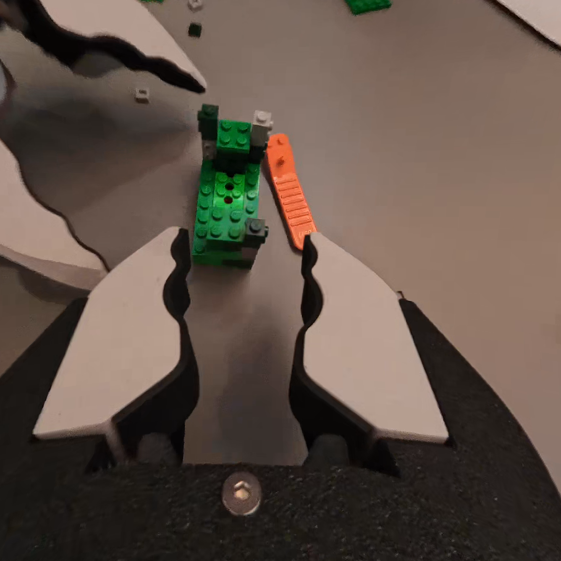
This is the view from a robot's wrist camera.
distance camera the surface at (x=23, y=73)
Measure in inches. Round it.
About 7 in from the camera.
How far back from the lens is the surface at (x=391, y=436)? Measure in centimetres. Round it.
Maybe 7 cm.
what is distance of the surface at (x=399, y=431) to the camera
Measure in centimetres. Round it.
The camera is 7 cm from the surface at (x=399, y=431).
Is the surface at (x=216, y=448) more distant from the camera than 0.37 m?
no
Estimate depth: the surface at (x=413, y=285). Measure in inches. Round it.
Looks like 8 in.
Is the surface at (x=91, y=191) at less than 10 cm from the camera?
no
